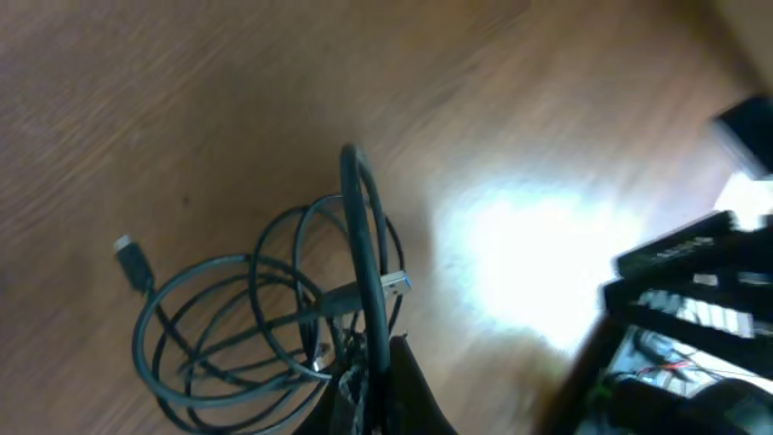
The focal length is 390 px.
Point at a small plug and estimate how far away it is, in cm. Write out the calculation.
Pixel: (129, 255)
Edge pixels: (121, 238), (147, 290)
Apparent size = √((147 − 121)² + (290 − 238)²) = 58 px
Real size ≈ 4.5 cm
Distance = focal length × real size ÷ apparent size = 390 × 4.5 ÷ 58 = 30.3 cm
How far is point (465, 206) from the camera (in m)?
0.402
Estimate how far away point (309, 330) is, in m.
0.339
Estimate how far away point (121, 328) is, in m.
0.297
